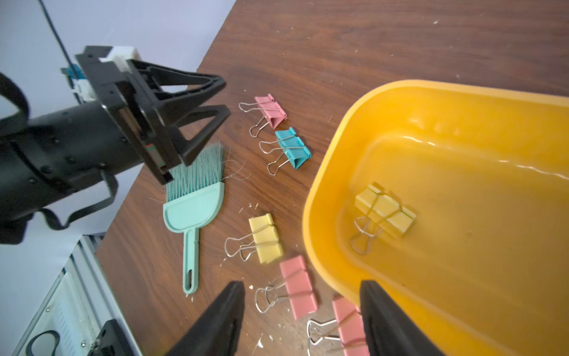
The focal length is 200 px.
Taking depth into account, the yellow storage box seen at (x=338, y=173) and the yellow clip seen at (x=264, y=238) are 11.3 cm apart.
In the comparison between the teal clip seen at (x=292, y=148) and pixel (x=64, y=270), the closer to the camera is the teal clip seen at (x=292, y=148).
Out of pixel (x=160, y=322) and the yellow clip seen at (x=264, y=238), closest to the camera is the yellow clip seen at (x=264, y=238).
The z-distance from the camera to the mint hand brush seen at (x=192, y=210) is 31.2 cm.
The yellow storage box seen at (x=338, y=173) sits 19.5 cm from the camera.
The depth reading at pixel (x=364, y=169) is 22.4 cm.
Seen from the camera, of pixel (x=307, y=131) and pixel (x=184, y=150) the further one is pixel (x=307, y=131).
